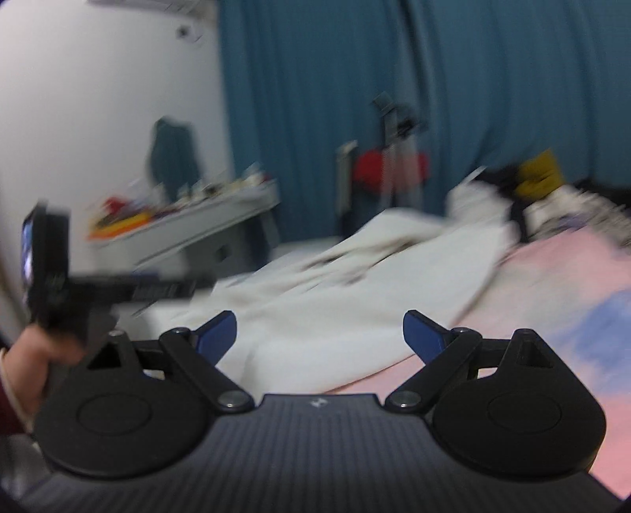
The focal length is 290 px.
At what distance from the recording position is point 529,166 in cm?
105.5

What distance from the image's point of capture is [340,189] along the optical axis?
148.3 centimetres

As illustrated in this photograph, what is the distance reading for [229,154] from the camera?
212.7 cm

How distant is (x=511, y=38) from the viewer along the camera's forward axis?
102.4 cm

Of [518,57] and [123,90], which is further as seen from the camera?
[123,90]

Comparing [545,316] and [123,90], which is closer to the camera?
[545,316]

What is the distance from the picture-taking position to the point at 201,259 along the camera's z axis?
1937mm

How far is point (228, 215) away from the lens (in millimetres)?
1618

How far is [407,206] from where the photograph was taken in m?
1.63

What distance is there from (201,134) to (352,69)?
114.5 cm

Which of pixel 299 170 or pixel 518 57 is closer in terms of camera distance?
pixel 518 57

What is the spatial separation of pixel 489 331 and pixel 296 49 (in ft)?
6.45

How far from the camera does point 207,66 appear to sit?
1.83 metres

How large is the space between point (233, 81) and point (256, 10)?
620 millimetres

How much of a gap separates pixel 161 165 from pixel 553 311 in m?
1.99

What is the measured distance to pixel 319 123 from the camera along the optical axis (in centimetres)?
176.2

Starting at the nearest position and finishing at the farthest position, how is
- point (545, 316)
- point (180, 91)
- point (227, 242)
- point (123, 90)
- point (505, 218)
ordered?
1. point (545, 316)
2. point (505, 218)
3. point (123, 90)
4. point (180, 91)
5. point (227, 242)

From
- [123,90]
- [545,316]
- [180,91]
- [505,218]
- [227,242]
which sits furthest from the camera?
[227,242]

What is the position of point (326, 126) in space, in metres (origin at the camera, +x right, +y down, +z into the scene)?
(0.032, -0.783, 1.749)

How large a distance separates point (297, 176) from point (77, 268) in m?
1.53

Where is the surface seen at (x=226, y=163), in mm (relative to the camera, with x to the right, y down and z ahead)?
(-728, -664, 2118)

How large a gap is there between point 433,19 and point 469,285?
5.160ft

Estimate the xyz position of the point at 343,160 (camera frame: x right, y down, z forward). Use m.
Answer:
(0.107, -0.432, 1.362)
